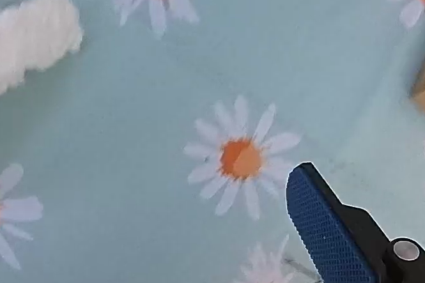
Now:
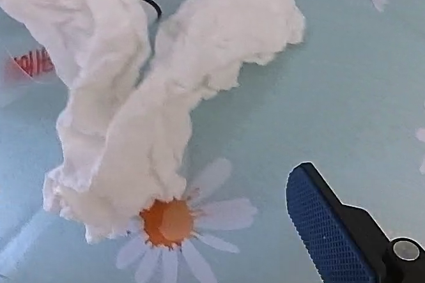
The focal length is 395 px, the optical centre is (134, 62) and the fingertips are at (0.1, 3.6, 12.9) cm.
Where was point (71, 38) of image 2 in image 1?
out of view
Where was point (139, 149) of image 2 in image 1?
out of view
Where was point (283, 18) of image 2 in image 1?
[64, 32]
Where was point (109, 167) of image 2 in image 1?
out of view
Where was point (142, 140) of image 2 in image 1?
out of view
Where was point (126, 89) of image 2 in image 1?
out of view
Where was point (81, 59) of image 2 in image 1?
out of view
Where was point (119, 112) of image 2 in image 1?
out of view
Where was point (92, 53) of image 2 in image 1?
out of view
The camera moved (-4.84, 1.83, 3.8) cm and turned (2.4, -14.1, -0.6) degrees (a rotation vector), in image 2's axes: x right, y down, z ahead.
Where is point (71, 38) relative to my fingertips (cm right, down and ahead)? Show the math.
In image 1: out of view, so can't triangulate
Depth: about 12.9 cm
Right of the camera = (x - centre x) * depth / focal length = (71 - 134) * 12.9 / 395 = -2.1 cm
Down from the camera = (y - centre y) * depth / focal length = (38 - 62) * 12.9 / 395 = -0.8 cm
Offset = (right, down, depth) - fingertips = (-2.1, -0.8, 12.9) - (0.1, 3.6, 12.9) = (-2.2, -4.4, 0.0) cm
Would closing now pinch that exact spot? no
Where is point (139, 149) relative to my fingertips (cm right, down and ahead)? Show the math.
In image 1: out of view, so can't triangulate
Depth: about 13.4 cm
Right of the camera = (x - centre x) * depth / focal length = (139 - 134) * 13.4 / 395 = 0.2 cm
Down from the camera = (y - centre y) * depth / focal length = (149 - 62) * 13.4 / 395 = 3.0 cm
Offset = (right, down, depth) - fingertips = (0.2, 3.0, 13.4) - (0.1, 3.6, 12.9) = (0.1, -0.6, 0.5) cm
Would closing now pinch that exact spot? maybe
